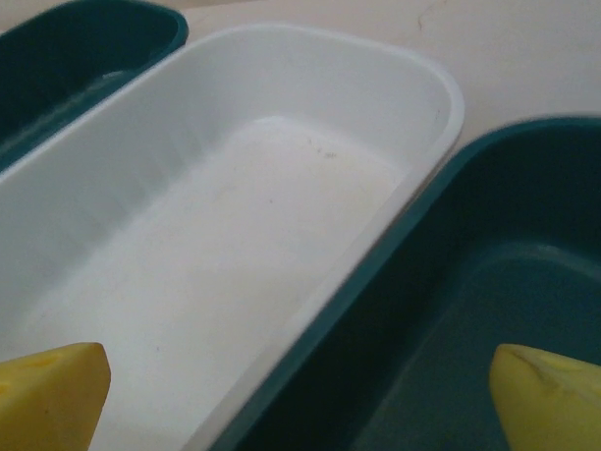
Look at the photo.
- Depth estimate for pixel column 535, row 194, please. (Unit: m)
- 0.157 m
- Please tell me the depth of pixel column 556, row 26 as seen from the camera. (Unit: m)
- 0.277 m
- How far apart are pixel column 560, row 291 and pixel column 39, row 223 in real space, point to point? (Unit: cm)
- 24.5 cm
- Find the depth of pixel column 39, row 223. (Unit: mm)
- 192 mm
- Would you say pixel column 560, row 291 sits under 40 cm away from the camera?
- yes
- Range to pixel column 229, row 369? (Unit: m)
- 0.168 m
